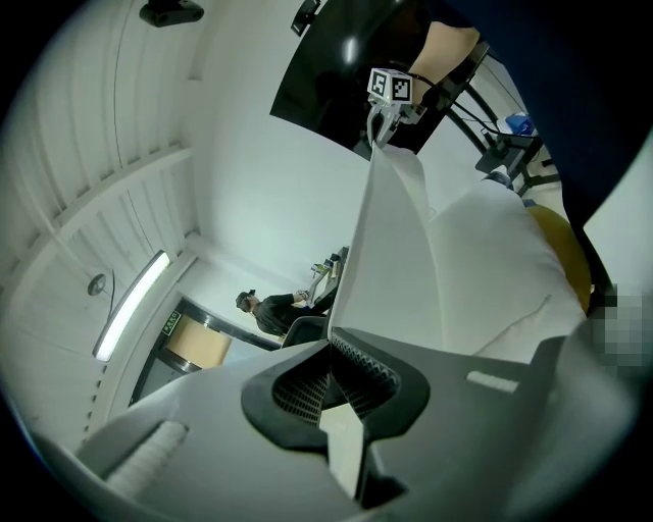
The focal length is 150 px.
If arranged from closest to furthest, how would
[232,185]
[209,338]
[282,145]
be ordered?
[282,145], [232,185], [209,338]

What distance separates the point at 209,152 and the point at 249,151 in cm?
48.0

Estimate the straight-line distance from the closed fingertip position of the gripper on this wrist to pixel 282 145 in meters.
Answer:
1.361

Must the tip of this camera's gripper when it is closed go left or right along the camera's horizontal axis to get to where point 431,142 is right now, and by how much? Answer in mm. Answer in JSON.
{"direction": "right", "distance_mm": 706}

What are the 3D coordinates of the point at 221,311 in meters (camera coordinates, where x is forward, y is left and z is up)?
(1.830, 1.498, -0.775)

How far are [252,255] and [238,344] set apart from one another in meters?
1.352

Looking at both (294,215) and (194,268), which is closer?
(294,215)

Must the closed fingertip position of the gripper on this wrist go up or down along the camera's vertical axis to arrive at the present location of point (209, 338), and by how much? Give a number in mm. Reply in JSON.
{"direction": "down", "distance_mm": 1156}

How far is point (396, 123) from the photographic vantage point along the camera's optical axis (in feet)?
0.955

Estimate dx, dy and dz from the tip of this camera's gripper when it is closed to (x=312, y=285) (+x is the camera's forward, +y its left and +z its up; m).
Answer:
(2.026, 0.241, -0.368)

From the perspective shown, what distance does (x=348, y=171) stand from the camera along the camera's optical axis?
1106mm

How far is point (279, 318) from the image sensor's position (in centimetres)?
136.4

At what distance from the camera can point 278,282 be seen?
214.4 centimetres

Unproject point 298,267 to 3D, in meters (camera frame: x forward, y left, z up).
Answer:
(1.990, 0.404, -0.151)

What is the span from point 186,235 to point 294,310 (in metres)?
2.020

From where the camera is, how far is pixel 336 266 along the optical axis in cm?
148.0

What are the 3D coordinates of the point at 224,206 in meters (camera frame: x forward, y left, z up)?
(1.520, 1.190, 0.569)

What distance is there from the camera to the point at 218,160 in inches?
45.34

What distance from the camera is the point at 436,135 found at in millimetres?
772

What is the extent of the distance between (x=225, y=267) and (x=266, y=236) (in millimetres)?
950

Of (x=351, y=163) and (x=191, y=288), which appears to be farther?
(x=191, y=288)

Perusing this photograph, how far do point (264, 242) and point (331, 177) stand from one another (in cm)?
111.5

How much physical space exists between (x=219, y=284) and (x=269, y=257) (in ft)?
3.081

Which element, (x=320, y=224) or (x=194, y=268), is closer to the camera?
(x=320, y=224)

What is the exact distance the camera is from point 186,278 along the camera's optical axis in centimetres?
178.7

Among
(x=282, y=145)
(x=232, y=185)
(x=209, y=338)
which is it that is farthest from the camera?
(x=209, y=338)

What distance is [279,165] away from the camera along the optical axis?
1149 millimetres
